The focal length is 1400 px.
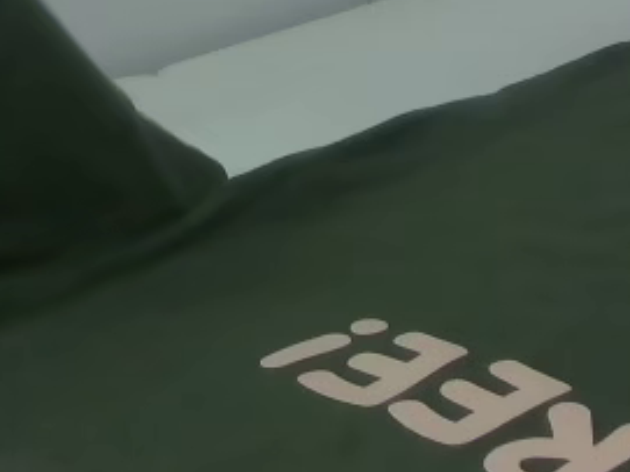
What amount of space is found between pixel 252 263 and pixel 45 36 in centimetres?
12.9

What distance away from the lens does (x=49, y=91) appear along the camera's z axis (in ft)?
1.925

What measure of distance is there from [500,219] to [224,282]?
0.403ft

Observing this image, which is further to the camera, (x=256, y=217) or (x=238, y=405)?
(x=256, y=217)

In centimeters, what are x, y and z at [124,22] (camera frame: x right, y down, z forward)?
(-13.7, -15.5, 100.5)

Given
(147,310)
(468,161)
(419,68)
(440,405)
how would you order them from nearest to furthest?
(440,405), (147,310), (468,161), (419,68)

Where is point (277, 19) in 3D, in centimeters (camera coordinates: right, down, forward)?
(-2.9, -16.8, 109.0)

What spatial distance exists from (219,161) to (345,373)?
0.950 ft

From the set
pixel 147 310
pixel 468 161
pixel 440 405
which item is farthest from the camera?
pixel 468 161

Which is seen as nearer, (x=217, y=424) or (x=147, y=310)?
(x=217, y=424)

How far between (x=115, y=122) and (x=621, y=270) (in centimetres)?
22.1

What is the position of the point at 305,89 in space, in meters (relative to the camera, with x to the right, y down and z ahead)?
(-0.006, -0.092, 0.882)

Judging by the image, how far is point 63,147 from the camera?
1.963 ft

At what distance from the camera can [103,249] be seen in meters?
0.616

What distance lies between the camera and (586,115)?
736 mm

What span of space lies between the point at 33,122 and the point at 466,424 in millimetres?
245

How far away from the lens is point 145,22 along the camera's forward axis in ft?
3.333

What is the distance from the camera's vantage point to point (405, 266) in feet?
1.865

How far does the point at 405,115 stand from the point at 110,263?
0.668ft

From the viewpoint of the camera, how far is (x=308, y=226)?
0.618 meters

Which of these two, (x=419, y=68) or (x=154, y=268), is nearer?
(x=154, y=268)

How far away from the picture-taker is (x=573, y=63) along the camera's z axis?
0.824 meters

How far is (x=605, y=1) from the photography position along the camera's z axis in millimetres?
1000
